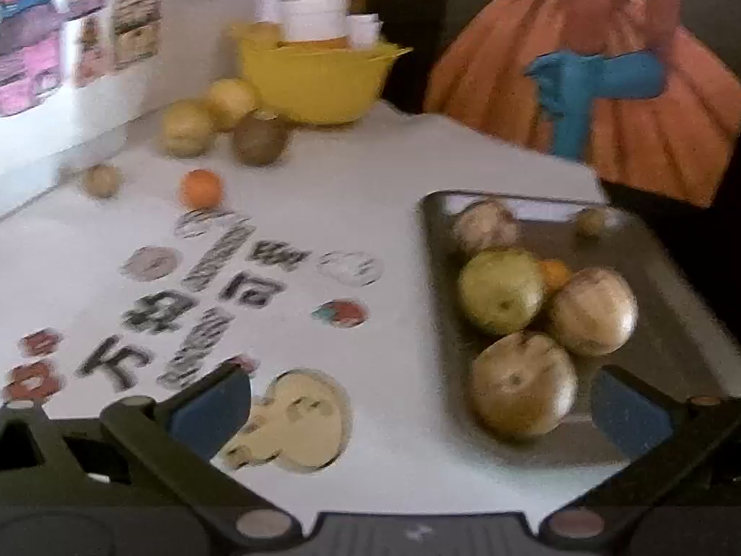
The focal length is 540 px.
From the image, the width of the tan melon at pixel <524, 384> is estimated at 5 centimeters.
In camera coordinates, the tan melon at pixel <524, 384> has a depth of 23 centimeters.
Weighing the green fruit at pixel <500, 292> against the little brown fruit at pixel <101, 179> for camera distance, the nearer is the green fruit.
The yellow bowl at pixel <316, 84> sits 55 centimeters from the camera.
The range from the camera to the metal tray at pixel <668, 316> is 36 centimeters.
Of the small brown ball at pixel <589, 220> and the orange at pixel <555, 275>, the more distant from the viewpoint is the small brown ball.
